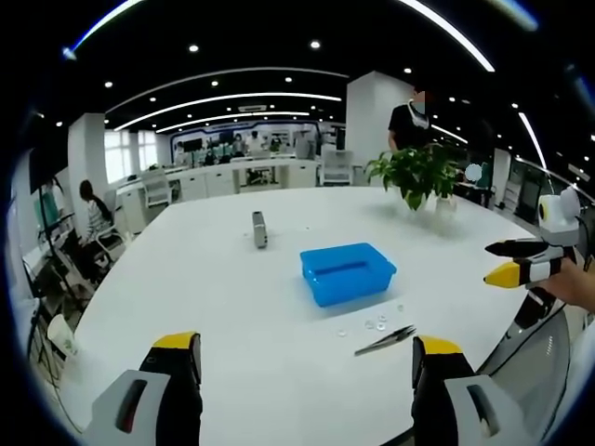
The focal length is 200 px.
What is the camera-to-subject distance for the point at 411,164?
0.613m

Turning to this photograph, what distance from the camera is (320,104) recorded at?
4.755 meters

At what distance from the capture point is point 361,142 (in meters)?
3.029

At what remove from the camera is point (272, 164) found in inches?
104.46

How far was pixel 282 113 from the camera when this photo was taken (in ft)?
15.944

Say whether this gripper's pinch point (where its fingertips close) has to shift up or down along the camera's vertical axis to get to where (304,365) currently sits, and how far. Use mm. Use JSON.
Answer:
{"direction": "down", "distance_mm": 117}

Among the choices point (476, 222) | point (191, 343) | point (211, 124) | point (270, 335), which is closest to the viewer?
point (191, 343)

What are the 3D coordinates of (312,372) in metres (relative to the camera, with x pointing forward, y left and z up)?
(0.227, -0.007, -0.180)

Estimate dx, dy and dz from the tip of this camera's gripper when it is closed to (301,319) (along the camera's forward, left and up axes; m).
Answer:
(0.200, 0.014, -0.074)

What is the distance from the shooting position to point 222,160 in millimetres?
4638

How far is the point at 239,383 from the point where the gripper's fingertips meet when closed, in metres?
0.186

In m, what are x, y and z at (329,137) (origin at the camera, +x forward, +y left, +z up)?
(5.348, -0.656, 3.173)

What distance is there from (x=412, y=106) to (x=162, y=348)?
185.1 cm

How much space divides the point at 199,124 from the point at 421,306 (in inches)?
260.32

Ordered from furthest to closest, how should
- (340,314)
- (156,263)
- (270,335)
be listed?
1. (156,263)
2. (340,314)
3. (270,335)

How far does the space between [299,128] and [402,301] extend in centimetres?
593.7

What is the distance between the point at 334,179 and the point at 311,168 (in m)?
0.398

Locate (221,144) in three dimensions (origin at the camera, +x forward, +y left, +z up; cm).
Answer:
(459.7, 239.8, 269.4)

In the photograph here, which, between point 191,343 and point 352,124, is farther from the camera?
point 352,124

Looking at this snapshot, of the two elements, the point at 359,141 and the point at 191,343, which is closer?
the point at 191,343

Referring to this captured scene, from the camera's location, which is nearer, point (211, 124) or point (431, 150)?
point (431, 150)

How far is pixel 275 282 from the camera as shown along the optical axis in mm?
398

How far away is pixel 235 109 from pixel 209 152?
1572 mm

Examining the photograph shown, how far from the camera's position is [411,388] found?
0.610ft

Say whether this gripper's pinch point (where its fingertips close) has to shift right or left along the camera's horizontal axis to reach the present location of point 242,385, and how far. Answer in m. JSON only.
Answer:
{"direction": "left", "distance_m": 0.092}

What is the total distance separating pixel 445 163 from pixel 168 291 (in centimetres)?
95.3

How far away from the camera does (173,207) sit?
884 mm
